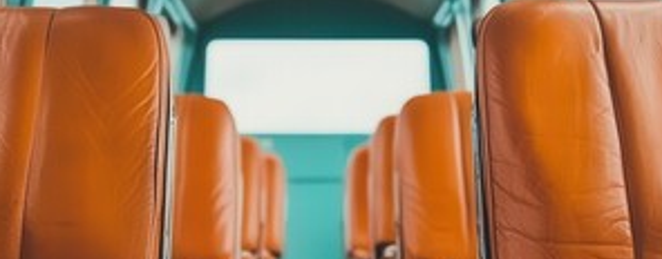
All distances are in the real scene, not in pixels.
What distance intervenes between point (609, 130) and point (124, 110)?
2.76ft

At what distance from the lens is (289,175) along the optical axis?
5.62 metres

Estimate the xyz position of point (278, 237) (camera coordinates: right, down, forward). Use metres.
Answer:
(-0.35, 0.72, 4.59)

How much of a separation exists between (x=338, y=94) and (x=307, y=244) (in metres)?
1.25

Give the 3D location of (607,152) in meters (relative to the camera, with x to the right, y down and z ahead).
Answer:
(0.47, 0.04, 1.19)

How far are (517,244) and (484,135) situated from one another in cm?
20

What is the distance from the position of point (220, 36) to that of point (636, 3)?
468cm

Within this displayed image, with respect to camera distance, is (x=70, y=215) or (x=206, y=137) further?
(x=206, y=137)

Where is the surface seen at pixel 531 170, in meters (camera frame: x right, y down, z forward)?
(0.33, 0.07, 1.16)

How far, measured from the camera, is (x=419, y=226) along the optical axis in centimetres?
229

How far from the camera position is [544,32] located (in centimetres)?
125

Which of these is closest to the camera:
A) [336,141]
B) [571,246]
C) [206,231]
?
[571,246]

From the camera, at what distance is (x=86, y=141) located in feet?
3.91

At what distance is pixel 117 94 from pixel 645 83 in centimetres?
93

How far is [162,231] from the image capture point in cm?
120

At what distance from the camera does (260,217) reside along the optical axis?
12.3 feet

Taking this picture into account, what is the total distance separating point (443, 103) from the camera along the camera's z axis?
247cm

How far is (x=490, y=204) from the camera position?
3.85 feet

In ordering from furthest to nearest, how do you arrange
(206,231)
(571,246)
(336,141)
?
(336,141) → (206,231) → (571,246)

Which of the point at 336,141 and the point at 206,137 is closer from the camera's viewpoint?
the point at 206,137

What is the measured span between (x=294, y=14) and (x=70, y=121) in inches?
182

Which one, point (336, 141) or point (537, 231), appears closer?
point (537, 231)

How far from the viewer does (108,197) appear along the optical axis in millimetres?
1159
